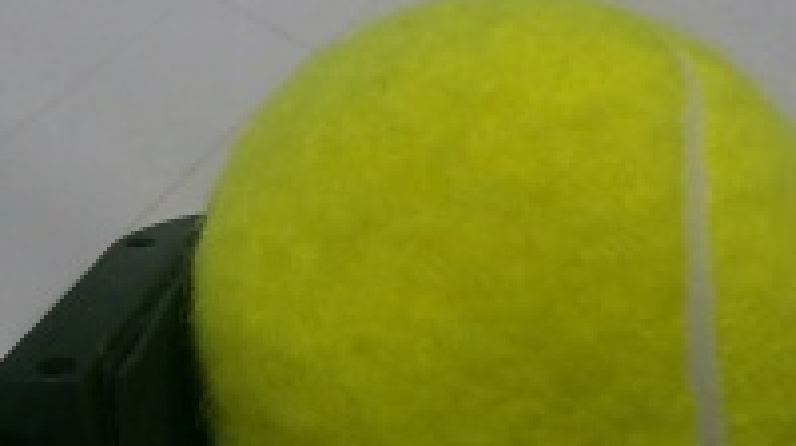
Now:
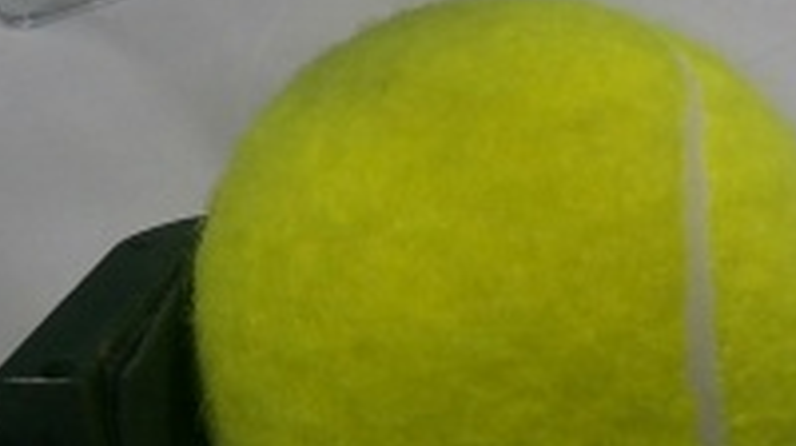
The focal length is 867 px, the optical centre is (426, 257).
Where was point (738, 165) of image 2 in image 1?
on the gripper
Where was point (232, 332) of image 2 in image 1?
on the gripper
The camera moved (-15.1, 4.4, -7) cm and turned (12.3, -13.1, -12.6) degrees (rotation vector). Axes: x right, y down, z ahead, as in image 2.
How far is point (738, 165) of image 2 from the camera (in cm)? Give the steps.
Match in image 1: it moves with the camera, so can't triangulate
Depth ≈ 5.6 cm
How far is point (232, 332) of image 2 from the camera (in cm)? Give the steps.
Match in image 1: it moves with the camera, so can't triangulate
Depth ≈ 5.9 cm
